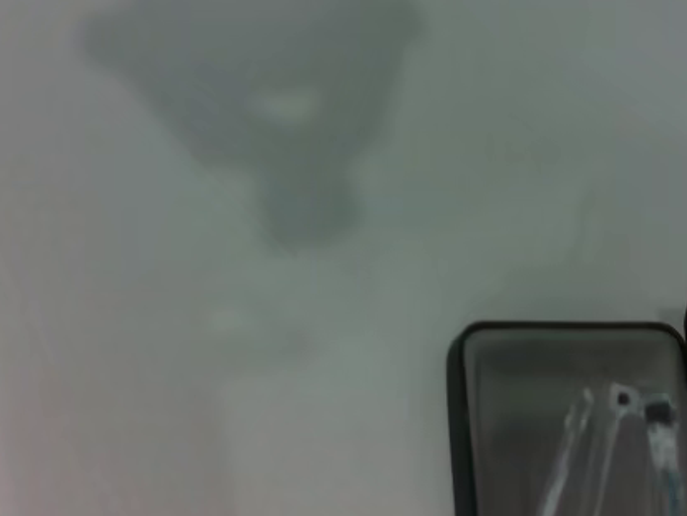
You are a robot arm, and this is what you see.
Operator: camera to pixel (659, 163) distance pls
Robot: About 32.5 centimetres
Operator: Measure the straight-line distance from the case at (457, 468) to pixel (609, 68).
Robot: About 15.1 centimetres
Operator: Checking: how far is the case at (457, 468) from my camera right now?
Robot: About 26.7 centimetres
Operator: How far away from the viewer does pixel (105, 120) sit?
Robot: About 29.9 centimetres
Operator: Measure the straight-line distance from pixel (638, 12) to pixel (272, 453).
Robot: About 19.9 centimetres
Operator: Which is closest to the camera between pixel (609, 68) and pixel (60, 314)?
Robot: Pixel (60, 314)
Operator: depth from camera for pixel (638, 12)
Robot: About 34.5 centimetres
